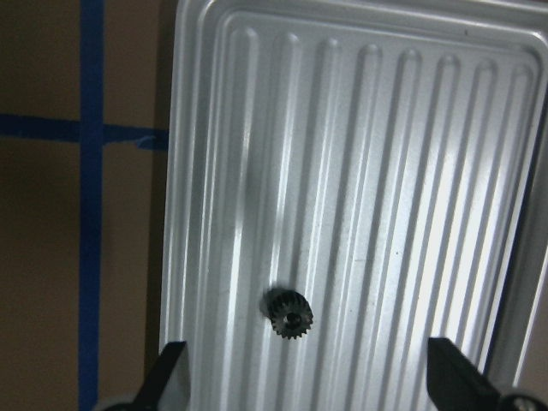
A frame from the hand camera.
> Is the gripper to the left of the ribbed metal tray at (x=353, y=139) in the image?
Yes
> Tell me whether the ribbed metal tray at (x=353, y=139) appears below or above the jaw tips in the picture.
Above
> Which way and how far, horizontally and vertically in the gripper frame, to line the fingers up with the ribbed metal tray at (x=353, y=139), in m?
right 0.03 / up 0.09
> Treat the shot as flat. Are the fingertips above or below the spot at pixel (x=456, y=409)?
Above
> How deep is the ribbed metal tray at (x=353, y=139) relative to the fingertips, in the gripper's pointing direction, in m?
0.05
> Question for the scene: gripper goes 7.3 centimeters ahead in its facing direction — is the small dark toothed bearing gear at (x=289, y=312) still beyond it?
No
